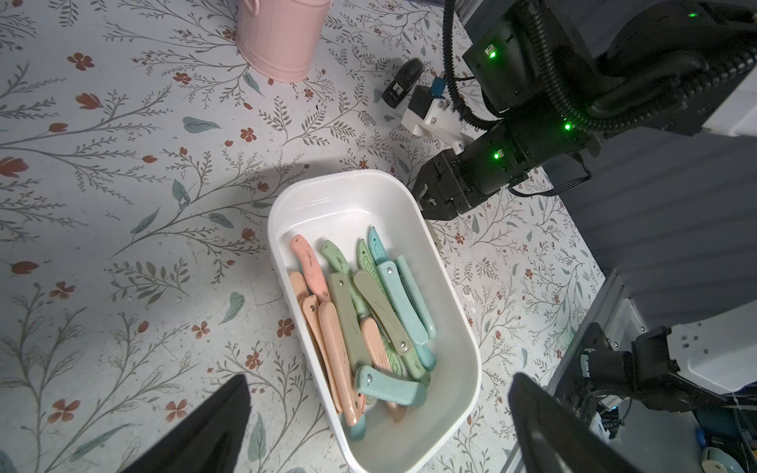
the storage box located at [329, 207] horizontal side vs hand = left
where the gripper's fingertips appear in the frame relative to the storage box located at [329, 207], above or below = below
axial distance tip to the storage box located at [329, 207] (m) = 0.222
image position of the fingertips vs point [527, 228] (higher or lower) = lower
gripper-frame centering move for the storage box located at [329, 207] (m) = left: 0.055 / down: 0.021
